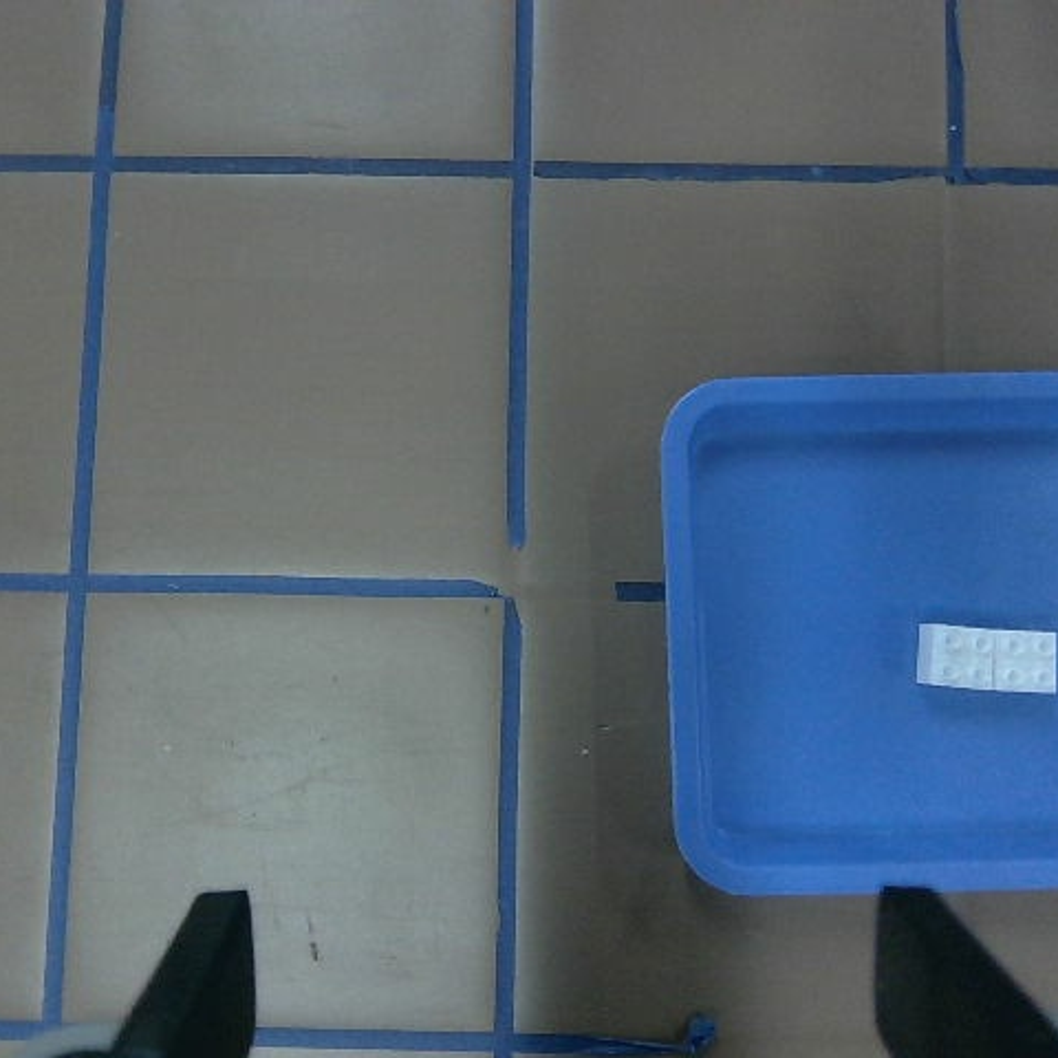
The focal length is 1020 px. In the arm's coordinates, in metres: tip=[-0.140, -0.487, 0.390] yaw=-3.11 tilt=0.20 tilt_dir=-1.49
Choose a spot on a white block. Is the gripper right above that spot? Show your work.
White block: pixel (957, 655)
Spot straight below the gripper: (522, 705)
Error right in the image: about 0.227 m
Error up in the image: about 0.026 m
Image right, in the arm's axes = (cos(yaw), sin(yaw)) = (cos(-3.11), sin(-3.11)) = (-1.000, -0.032)
Image up, in the arm's axes = (-sin(yaw), cos(yaw)) = (0.032, -1.000)
Move = error right * image right + error up * image up = 0.227 * (-1.000, -0.032) + 0.026 * (0.032, -1.000) = (-0.226, -0.033) m
Target = tip + move = (-0.140, -0.487) + (-0.226, -0.033) = (-0.366, -0.520) m
Length of the move = sqrt((-0.226)^2 + (-0.033)^2) = 0.228 m
Lined up (within 0.02 m)? 0.228 >= 0.02, so no
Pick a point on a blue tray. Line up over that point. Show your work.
Blue tray: pixel (845, 512)
Spot straight below the gripper: (522, 705)
Error right in the image: about 0.177 m
Error up in the image: about 0.103 m
Image right, in the arm's axes = (cos(yaw), sin(yaw)) = (cos(-3.11), sin(-3.11)) = (-1.000, -0.032)
Image up, in the arm's axes = (-sin(yaw), cos(yaw)) = (0.032, -1.000)
Move = error right * image right + error up * image up = 0.177 * (-1.000, -0.032) + 0.103 * (0.032, -1.000) = (-0.174, -0.109) m
Target = tip + move = (-0.140, -0.487) + (-0.174, -0.109) = (-0.314, -0.596) m
Length of the move = sqrt((-0.174)^2 + (-0.109)^2) = 0.205 m
Lined up before moving (within 0.02 m)? 0.205 >= 0.02, so no
